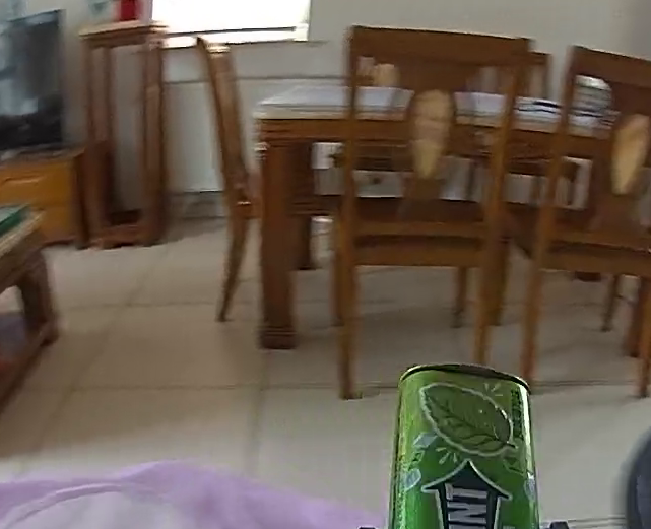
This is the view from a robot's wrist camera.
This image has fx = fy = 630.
Pixel 365,289 sits 8.1 ft from the camera.
Measured from the camera, pixel 421,296 is 7.8 ft away.
The depth at pixel 230,198 is 6.8 ft.
